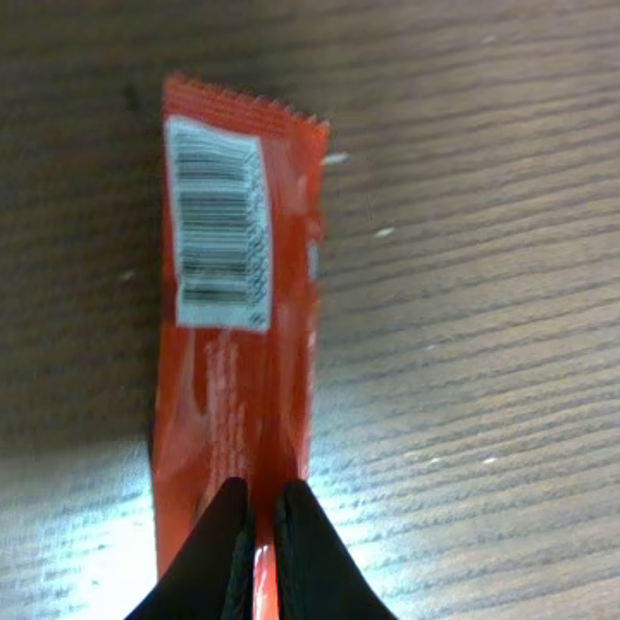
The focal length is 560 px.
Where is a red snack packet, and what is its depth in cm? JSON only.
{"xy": [243, 145], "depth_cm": 9.4}
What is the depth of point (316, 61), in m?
0.102
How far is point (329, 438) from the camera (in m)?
0.117
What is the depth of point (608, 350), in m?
0.127
